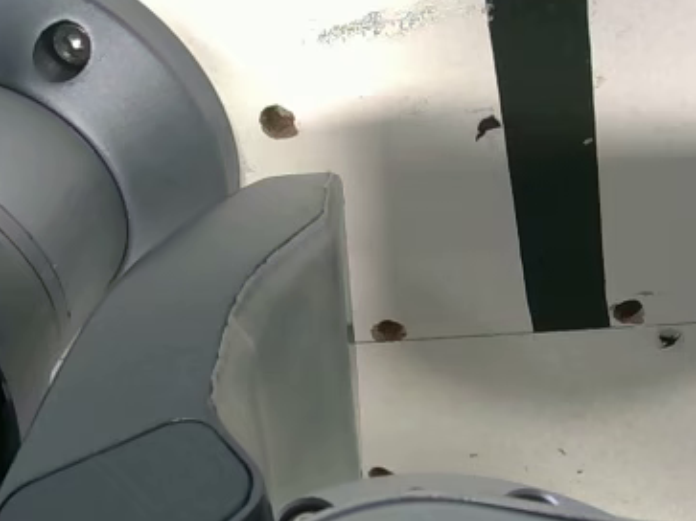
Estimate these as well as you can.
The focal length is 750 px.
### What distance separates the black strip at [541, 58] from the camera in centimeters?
About 16.0 centimeters

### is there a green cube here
No

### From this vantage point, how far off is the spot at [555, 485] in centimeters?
About 24.5 centimeters

